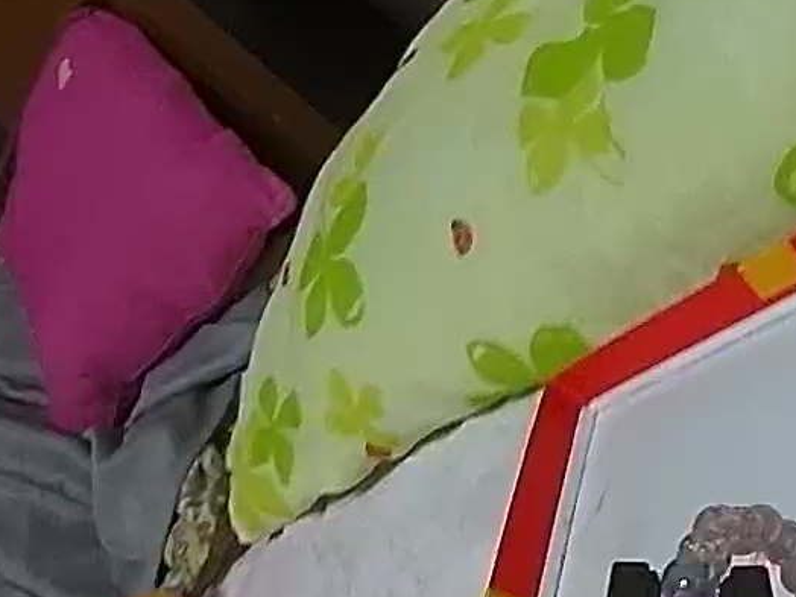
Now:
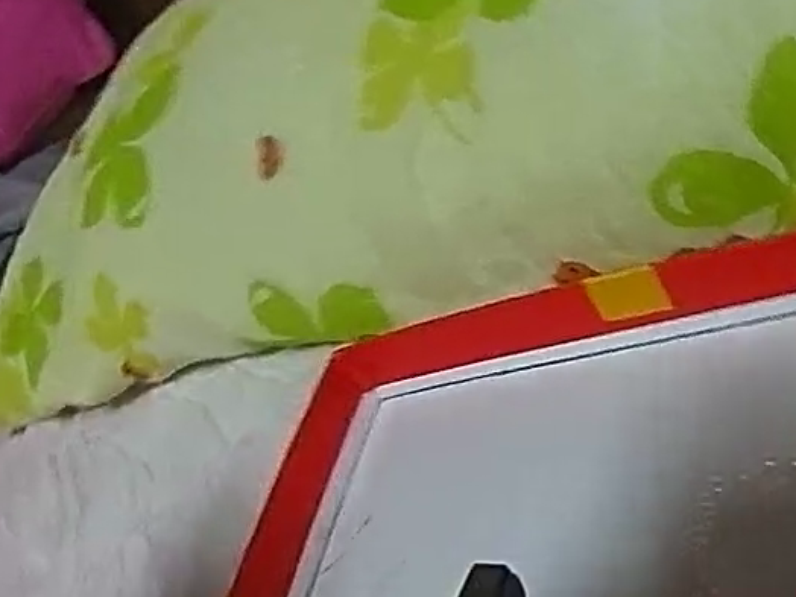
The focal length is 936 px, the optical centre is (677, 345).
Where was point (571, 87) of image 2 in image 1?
[692, 117]
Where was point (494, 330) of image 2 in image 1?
[676, 329]
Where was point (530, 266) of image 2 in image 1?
[695, 271]
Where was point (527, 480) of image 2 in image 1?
[723, 434]
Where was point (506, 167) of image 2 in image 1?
[657, 195]
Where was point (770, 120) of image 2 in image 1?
out of view
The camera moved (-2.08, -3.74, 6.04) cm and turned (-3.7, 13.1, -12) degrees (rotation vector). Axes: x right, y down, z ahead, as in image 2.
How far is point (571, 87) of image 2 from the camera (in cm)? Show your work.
Match in image 1: (692, 117)
Lens distortion: too large to triangulate
Estimated depth ~ 31.0 cm
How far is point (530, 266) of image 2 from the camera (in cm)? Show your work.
Match in image 1: (695, 271)
Lens distortion: small
Corrected for the turn = (695, 271) rotated by (3.7, -13.1, 12) degrees = (501, 191)
Shift in y = 191 - 266 = -75 px
Pixels from centre = 191 - 345 = -154 px
Depth = (focal length * move down - pixels from centre * move ahead) / shift = (936 * (-3.74) - (-154) * 6.04) / (-75) = (-3500.64 - (-930.16)) / (-75) = -2570.48 / (-75) = 34.3 cm
